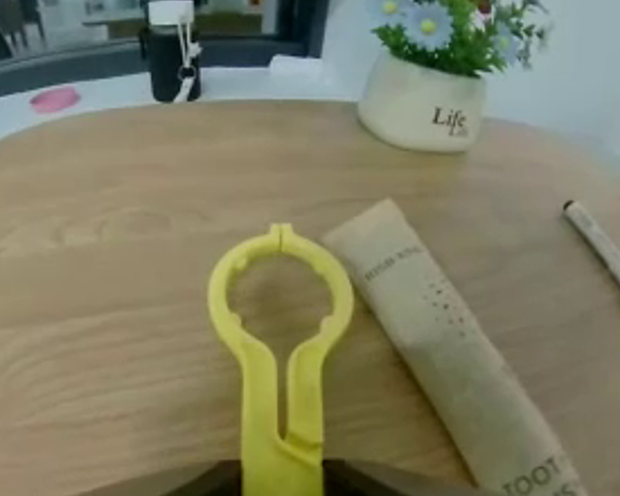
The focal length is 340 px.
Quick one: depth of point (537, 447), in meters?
0.101 meters
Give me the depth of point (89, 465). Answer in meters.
0.094 meters
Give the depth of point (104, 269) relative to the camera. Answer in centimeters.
16.3 centimeters
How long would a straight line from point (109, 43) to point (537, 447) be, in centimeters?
91.9 centimeters
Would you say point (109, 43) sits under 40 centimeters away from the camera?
no
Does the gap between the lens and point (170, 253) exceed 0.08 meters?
yes
